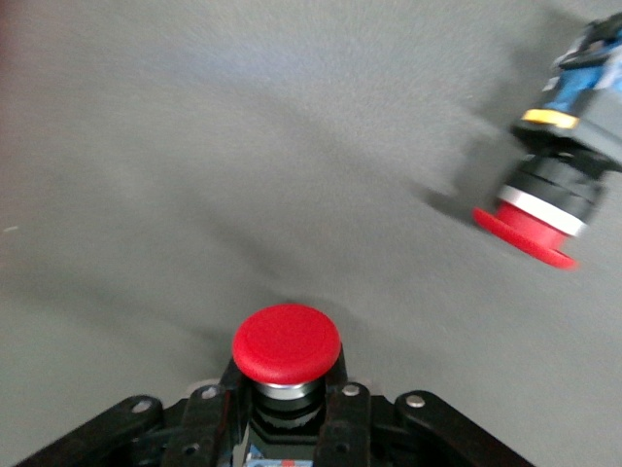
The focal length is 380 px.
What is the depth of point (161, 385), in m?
0.195
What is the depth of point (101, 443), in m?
0.095
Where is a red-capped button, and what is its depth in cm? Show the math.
Location: (288, 344)
Endpoints: (233, 344), (340, 344)
Apparent size = 340 - 233 = 107 px
Physical size ≈ 3.7 cm
Depth = focal length * physical size / apparent size = 380 * 3.7 / 107 = 13.1 cm
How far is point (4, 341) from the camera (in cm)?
18.5
